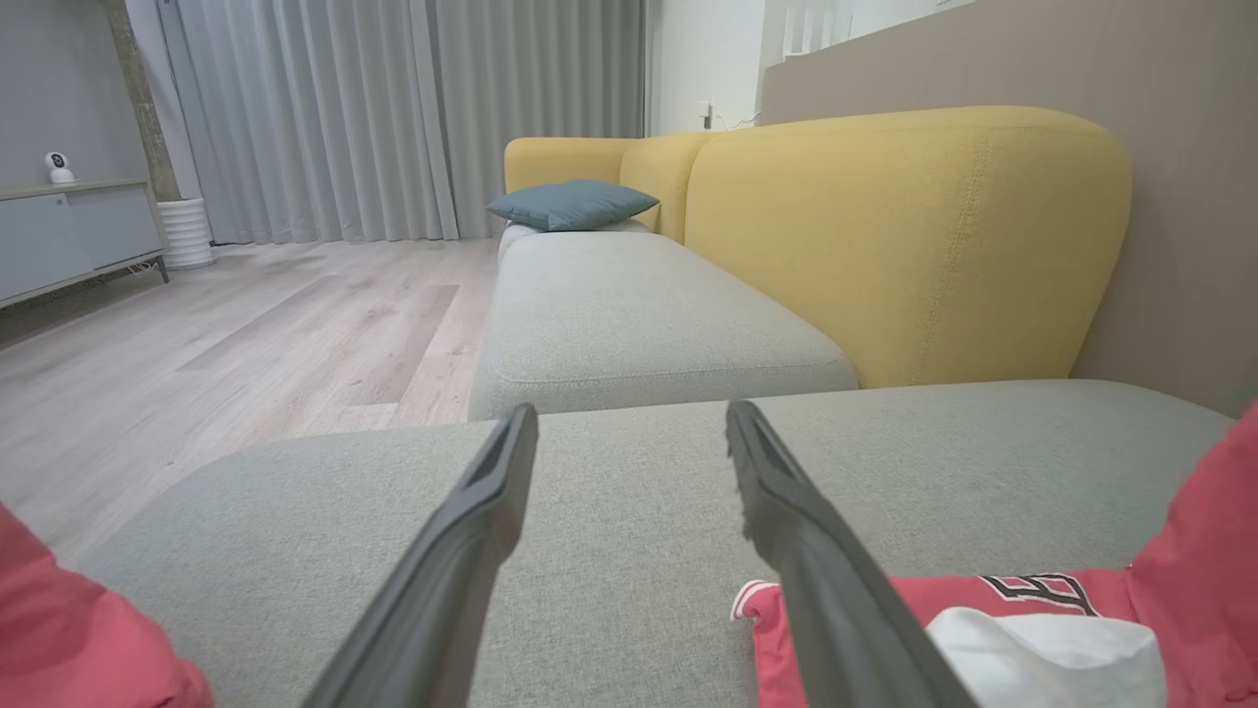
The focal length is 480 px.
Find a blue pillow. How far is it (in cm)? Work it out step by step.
Position in the image: (578, 205)
Edges: (494, 213), (654, 197)
Apparent size = sqrt((654 - 494)^2 + (213 - 197)^2) = 161 px
Actual size: about 60.4 cm
Depth = focal length * actual size / apparent size = 480 * 60.4 / 161 = 180.1 cm
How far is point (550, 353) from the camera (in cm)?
66.1
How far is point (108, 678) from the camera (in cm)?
15.6
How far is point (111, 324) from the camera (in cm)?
176.0
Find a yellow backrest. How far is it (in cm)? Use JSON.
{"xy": [924, 224], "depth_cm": 62.8}
